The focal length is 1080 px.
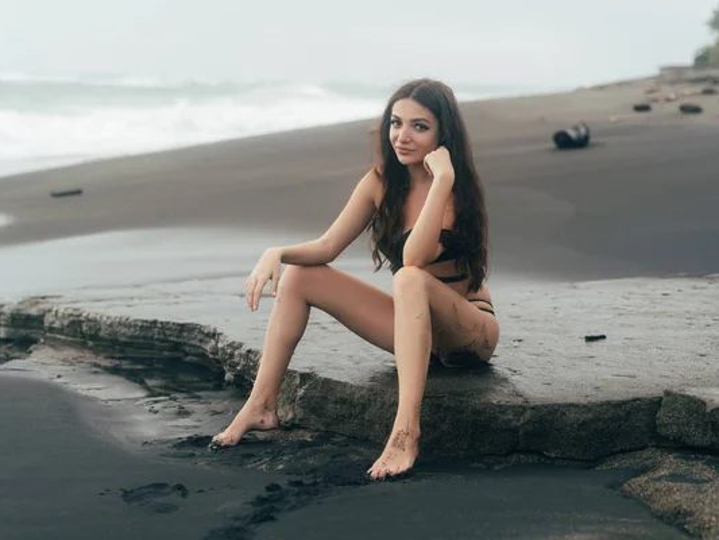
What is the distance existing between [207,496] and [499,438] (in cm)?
103

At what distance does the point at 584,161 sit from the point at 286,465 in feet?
26.2

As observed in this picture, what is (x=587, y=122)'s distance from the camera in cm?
1458

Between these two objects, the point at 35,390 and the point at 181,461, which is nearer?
the point at 181,461

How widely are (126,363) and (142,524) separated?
241cm

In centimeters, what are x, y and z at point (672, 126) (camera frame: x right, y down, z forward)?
(378, -174, 1315)

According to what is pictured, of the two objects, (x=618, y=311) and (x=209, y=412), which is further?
(x=618, y=311)

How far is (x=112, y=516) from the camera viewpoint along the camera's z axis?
3101mm

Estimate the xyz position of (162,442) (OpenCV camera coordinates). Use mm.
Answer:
(-732, 639, 4017)

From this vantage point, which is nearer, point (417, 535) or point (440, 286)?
point (417, 535)

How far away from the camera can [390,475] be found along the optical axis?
341 centimetres

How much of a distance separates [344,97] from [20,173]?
26472 millimetres

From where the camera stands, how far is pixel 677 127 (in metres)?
12.9

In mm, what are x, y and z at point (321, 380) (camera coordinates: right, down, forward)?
(-141, 411, 4049)

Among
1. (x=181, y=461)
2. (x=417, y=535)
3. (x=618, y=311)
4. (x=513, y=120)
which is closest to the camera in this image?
(x=417, y=535)

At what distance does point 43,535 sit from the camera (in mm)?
2964

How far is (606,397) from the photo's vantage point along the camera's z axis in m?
3.68

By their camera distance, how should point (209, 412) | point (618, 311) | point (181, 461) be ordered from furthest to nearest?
point (618, 311) → point (209, 412) → point (181, 461)

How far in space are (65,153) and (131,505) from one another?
17.4 m

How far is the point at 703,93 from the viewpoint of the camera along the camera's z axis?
57.2ft

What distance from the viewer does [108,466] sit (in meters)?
3.55

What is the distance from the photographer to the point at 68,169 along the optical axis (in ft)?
46.7

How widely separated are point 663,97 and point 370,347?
13670 mm
